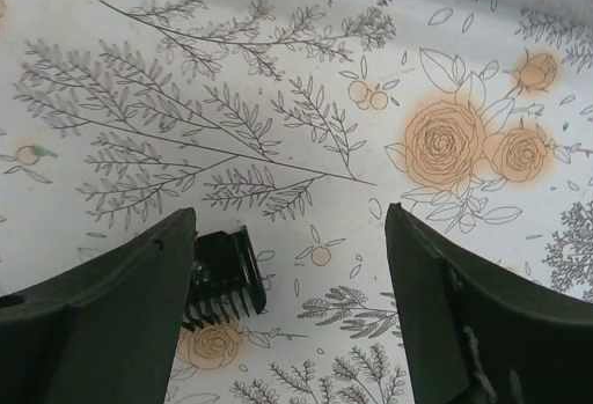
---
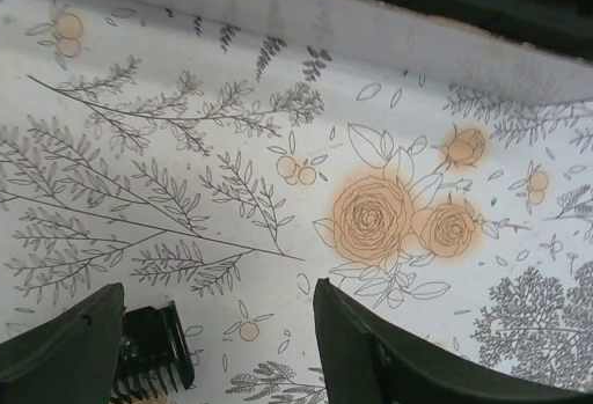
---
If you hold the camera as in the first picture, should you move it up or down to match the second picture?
up
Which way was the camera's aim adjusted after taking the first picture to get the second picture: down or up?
up
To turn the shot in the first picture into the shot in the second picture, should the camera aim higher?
yes
